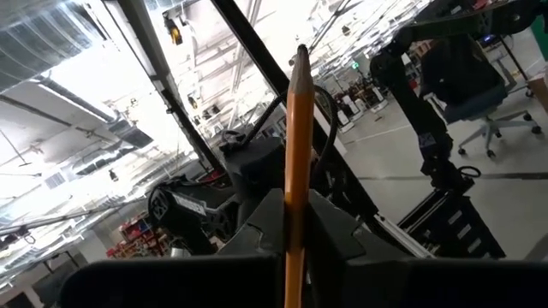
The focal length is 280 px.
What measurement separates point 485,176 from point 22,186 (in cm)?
563.4

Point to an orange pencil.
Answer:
(298, 162)

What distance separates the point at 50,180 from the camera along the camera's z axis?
13.826 ft

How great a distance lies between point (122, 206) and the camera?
485.5 centimetres

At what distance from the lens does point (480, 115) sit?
2430 mm

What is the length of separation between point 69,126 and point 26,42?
227.4cm

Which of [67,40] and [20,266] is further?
[20,266]

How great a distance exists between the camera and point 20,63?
2.033 meters

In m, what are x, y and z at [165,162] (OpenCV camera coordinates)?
(-1.989, 0.121, 4.998)

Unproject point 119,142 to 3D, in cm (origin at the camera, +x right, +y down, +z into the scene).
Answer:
(-262.3, -23.2, 462.3)

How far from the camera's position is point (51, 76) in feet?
9.237

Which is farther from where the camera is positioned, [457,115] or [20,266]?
[20,266]

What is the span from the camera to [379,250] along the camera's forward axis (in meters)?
0.062

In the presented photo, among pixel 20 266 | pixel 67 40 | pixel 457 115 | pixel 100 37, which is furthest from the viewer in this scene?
pixel 20 266

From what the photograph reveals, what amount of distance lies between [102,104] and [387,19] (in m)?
4.465

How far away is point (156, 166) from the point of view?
495.3 cm

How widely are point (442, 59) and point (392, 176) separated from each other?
4.352 feet

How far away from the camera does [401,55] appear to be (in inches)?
27.52
